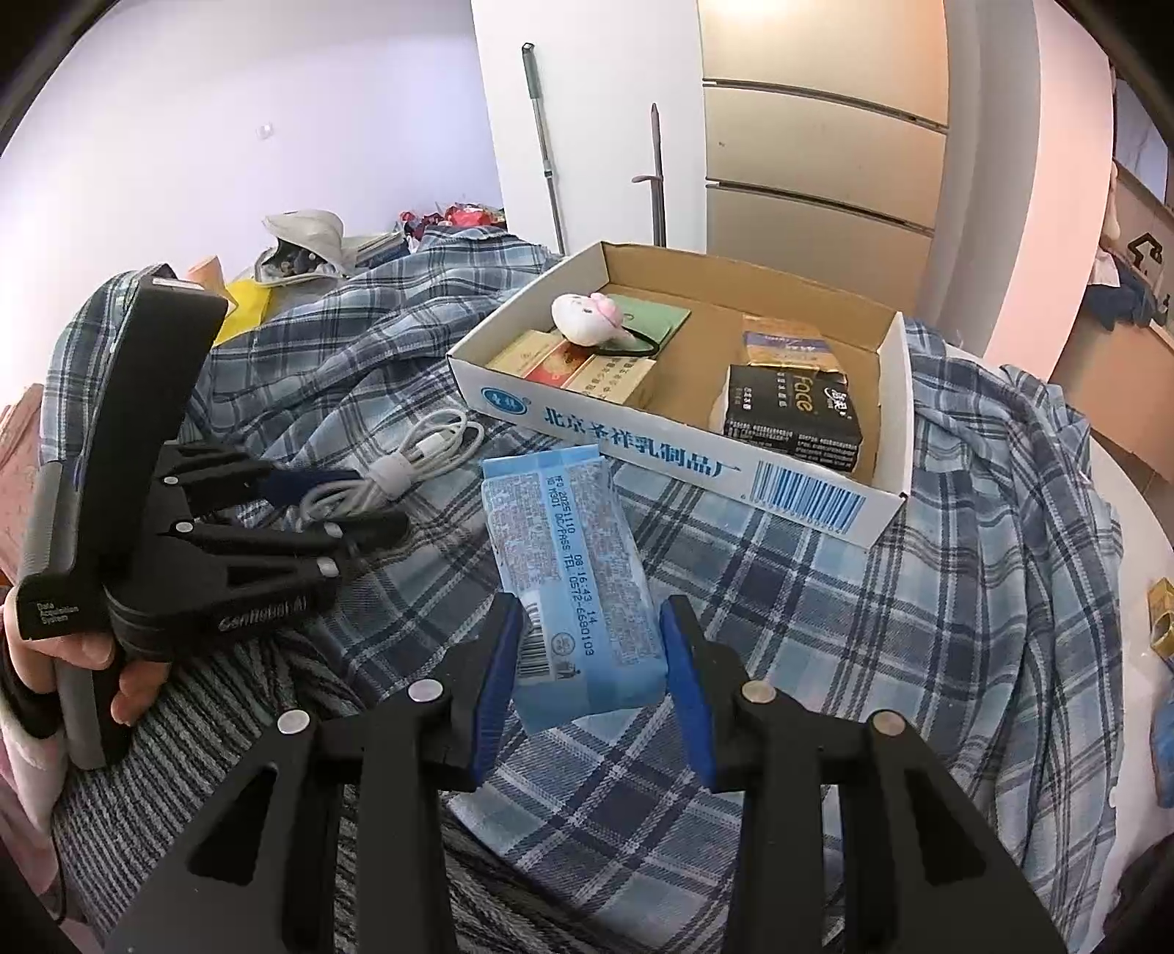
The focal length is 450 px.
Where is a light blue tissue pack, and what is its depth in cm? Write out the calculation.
Pixel: (580, 587)
Edge pixels: (517, 596), (645, 576)
Apparent size = √((645 − 517)² + (596 − 576)²) = 130 px
Physical size ≈ 3.4 cm
Depth = focal length × physical size / apparent size = 450 × 3.4 / 130 = 11.8 cm
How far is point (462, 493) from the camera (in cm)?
22.0
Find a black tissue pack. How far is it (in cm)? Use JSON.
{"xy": [792, 411], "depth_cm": 17.9}
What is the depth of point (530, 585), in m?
0.12
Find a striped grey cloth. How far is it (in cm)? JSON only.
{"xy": [257, 697], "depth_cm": 12.2}
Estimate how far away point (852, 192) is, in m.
0.66
